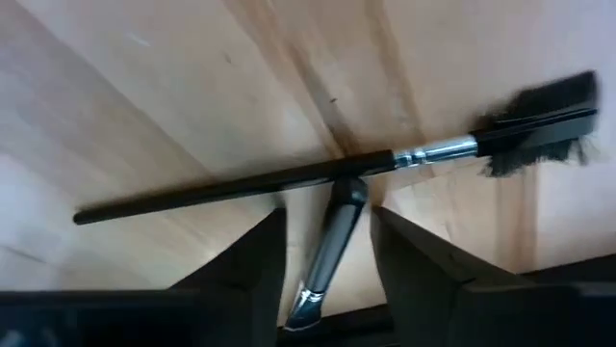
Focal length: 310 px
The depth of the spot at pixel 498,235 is 0.13 m.
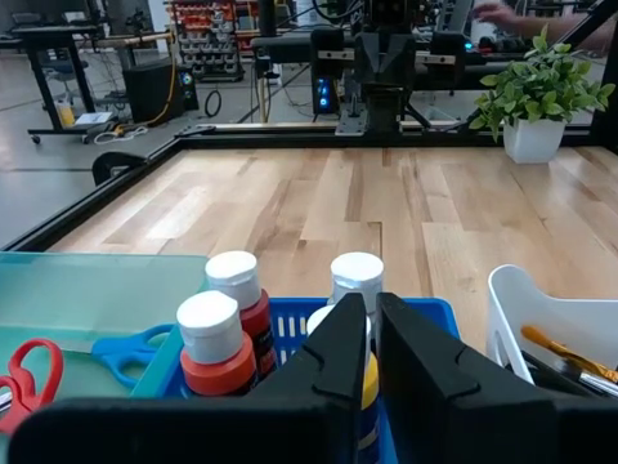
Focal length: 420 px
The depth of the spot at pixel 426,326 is 0.08 m.
